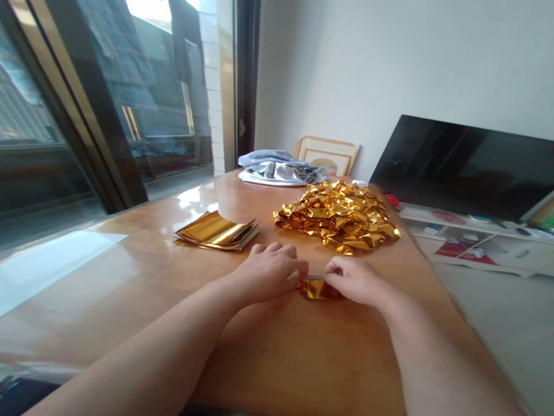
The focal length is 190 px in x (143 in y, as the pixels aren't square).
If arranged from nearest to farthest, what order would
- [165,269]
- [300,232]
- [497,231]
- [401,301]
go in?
[401,301]
[165,269]
[300,232]
[497,231]

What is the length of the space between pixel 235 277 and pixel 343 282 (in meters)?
0.16

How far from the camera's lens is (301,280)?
0.34m

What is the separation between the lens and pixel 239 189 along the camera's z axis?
5.480 ft

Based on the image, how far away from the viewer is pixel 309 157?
1.56 meters

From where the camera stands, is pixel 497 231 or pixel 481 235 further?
pixel 481 235

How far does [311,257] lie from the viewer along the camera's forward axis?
453 mm

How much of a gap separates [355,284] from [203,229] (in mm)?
355

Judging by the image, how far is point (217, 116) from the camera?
4.561ft

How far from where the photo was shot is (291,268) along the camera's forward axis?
0.953 ft

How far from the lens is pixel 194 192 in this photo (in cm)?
412.6

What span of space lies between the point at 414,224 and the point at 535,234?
91.9cm

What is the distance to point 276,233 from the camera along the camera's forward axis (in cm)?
57.4

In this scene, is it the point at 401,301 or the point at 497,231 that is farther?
the point at 497,231

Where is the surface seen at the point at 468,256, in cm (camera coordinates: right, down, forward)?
(169.0, 56.7, 139.5)

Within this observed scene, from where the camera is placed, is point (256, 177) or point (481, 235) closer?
point (256, 177)

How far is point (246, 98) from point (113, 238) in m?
1.24

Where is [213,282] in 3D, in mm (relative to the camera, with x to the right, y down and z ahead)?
(-78, 127, 259)

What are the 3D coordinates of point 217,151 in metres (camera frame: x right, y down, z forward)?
(-0.432, -0.560, 1.575)

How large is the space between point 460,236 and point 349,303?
1855 mm

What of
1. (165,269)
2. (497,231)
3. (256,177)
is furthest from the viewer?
(497,231)

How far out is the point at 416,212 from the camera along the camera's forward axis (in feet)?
4.21

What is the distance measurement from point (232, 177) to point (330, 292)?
1.48 m
